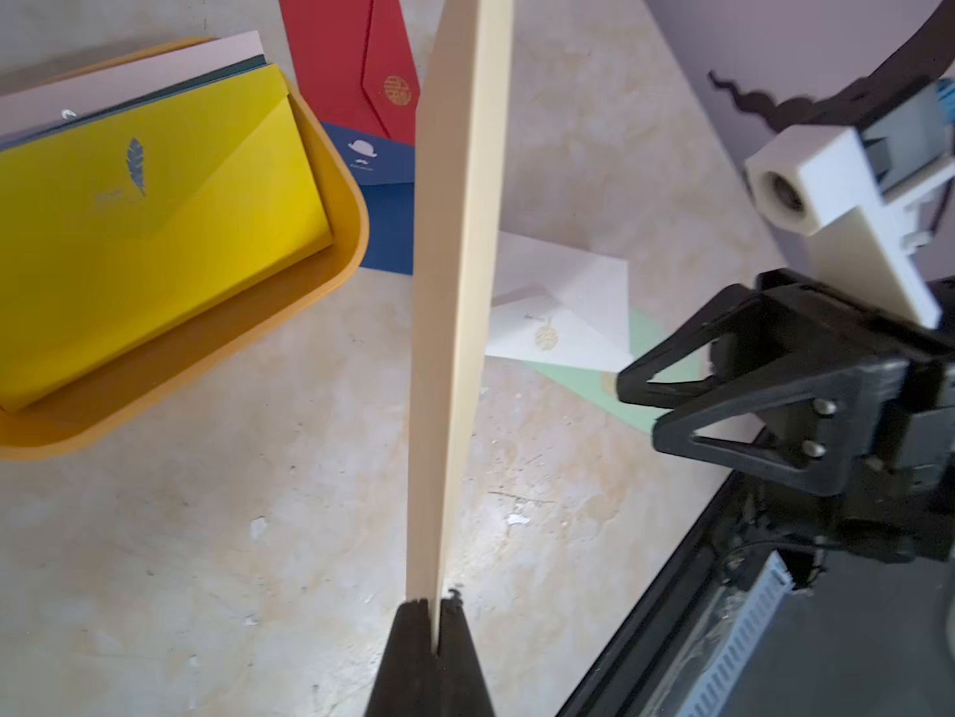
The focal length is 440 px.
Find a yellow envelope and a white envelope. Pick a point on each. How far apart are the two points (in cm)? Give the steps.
Yellow envelope: pixel (43, 253), depth ≈ 22.3 cm
White envelope: pixel (560, 289), depth ≈ 42.6 cm
Gap in the image plane ≈ 32.6 cm
Depth gap = 42.6 - 22.3 = 20.3 cm
Distance = √(gap in the image plane² + depth gap²) = √(32.6² + 20.3²) = 38.4 cm
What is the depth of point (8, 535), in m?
0.250
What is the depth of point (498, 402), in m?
0.384
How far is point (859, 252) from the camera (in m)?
0.177
